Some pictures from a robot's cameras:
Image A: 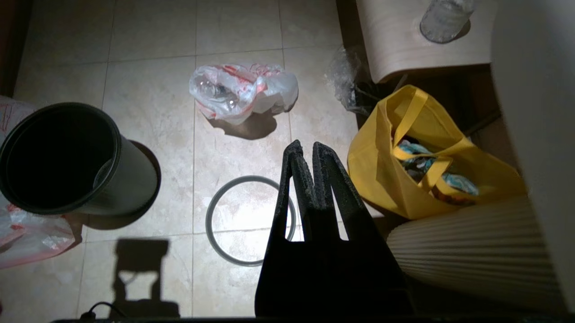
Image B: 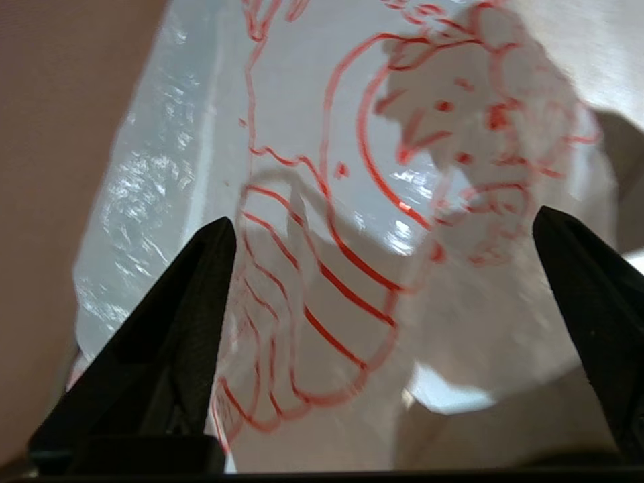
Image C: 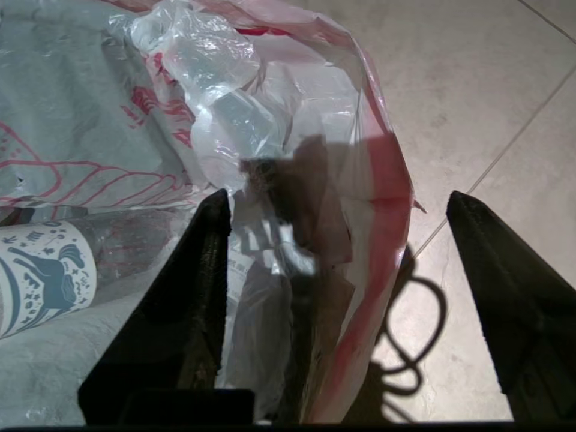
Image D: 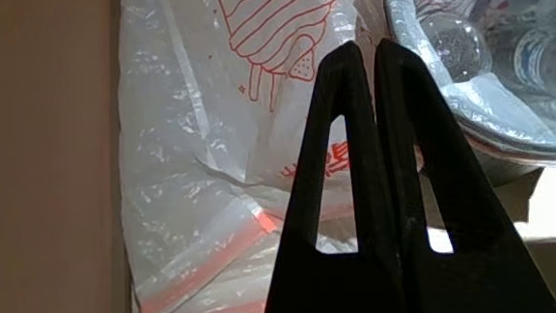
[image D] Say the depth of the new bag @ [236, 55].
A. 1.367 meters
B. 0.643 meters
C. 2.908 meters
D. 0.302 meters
B.
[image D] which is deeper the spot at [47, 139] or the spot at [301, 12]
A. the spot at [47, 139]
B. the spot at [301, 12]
B.
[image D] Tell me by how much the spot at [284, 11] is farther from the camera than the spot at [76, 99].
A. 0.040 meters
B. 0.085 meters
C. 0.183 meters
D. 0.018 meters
B.
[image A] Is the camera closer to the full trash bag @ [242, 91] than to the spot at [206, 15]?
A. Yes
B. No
A.
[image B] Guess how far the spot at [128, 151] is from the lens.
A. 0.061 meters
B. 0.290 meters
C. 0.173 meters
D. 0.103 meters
B.
